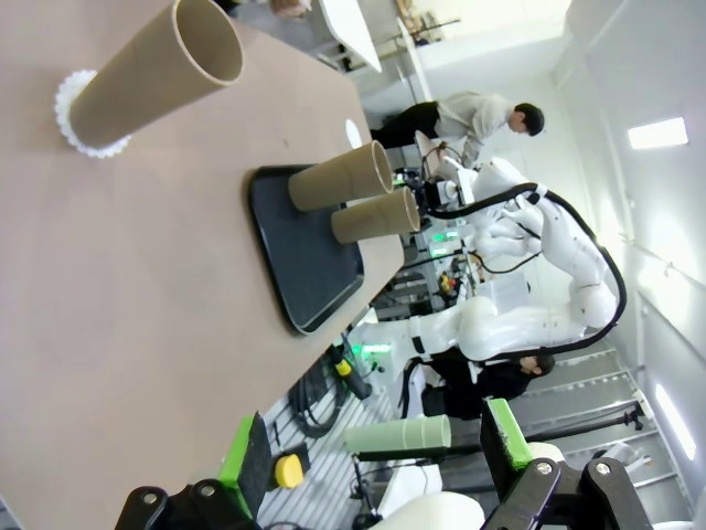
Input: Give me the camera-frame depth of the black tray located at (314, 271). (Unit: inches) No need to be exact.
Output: Around 27 inches.
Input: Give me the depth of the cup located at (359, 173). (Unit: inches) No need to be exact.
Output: Around 23 inches.
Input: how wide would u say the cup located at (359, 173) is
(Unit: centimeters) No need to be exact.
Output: Somewhere near 7 centimeters.
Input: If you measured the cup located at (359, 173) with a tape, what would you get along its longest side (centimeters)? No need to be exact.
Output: Roughly 17 centimeters at its longest.
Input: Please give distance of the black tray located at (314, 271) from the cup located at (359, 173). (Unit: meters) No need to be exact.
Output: approx 0.18 meters
